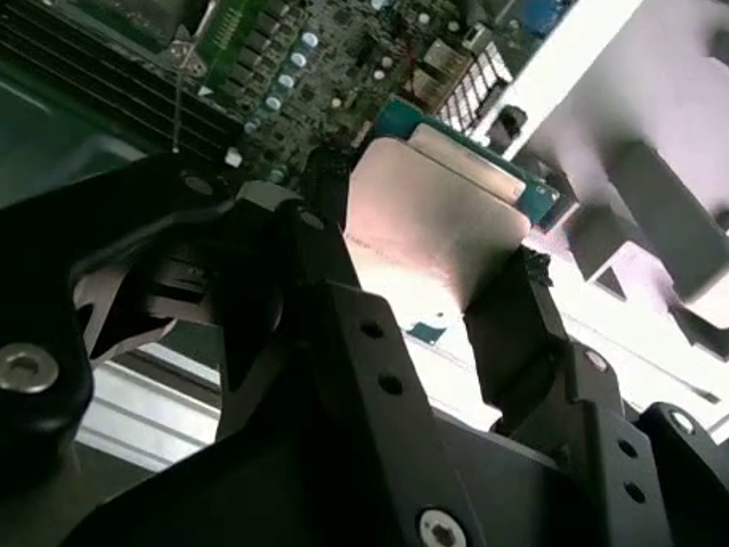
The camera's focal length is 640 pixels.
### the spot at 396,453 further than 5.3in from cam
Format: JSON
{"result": false}

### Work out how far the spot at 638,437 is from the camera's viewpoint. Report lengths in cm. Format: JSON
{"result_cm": 9.6}

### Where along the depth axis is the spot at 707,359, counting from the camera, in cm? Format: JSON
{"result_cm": 47.5}

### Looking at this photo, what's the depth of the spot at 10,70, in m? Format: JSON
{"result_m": 0.350}

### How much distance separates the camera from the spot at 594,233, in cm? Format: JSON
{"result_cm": 39.9}

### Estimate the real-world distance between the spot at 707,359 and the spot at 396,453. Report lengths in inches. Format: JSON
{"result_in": 19.0}

